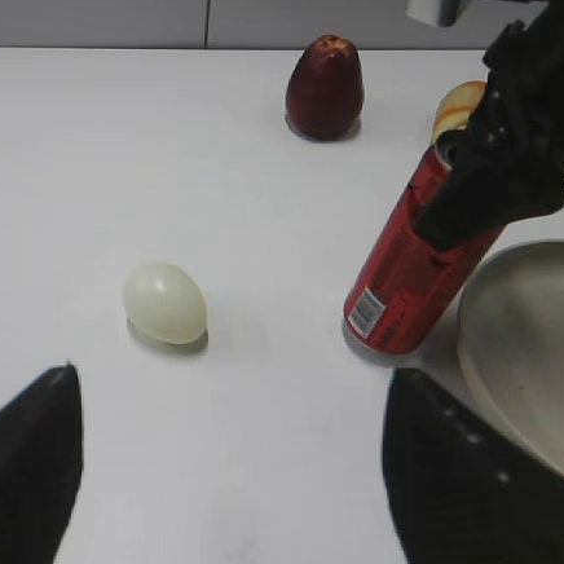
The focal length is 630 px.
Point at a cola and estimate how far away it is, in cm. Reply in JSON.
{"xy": [405, 265], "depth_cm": 33.8}
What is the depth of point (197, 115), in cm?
56.5
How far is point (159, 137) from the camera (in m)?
0.538
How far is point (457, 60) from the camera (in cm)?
66.6
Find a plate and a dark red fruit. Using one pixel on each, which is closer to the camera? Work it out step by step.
Plate: pixel (555, 343), depth ≈ 40.0 cm
Dark red fruit: pixel (325, 87), depth ≈ 51.6 cm
Comparison: 40.0 < 51.6
Closer to the camera: plate
